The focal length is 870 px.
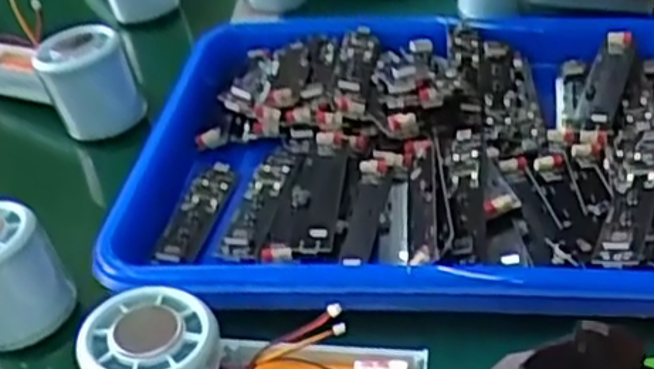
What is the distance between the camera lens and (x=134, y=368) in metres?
0.370

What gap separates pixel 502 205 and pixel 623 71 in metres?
0.160

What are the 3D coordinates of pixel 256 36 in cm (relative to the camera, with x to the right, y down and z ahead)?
(-4.5, -9.8, 60.3)

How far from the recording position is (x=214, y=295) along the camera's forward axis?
430 mm

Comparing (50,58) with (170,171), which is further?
(50,58)

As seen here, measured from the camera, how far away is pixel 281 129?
21.03 inches

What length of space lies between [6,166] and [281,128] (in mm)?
805

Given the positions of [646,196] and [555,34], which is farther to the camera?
[555,34]

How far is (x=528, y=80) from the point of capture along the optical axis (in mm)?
546

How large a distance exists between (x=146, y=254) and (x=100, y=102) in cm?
18.3

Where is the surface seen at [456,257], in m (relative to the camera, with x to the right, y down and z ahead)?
(0.066, 0.037, 0.439)

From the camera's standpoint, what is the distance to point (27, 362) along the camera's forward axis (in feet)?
1.600

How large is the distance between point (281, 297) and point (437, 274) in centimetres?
7.7

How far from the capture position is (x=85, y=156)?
2.065ft

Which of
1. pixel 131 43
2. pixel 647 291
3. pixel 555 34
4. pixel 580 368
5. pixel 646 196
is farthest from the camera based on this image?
pixel 131 43

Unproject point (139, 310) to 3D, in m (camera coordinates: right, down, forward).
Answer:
(-0.081, 0.056, 0.390)

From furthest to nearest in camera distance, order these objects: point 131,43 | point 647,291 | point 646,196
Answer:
1. point 131,43
2. point 646,196
3. point 647,291

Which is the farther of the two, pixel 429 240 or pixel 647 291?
pixel 429 240

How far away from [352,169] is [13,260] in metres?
0.184

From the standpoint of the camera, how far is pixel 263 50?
1.963 ft

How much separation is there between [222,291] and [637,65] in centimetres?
30.8

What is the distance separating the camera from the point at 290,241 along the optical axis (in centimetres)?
46.3

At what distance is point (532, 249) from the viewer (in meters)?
0.441
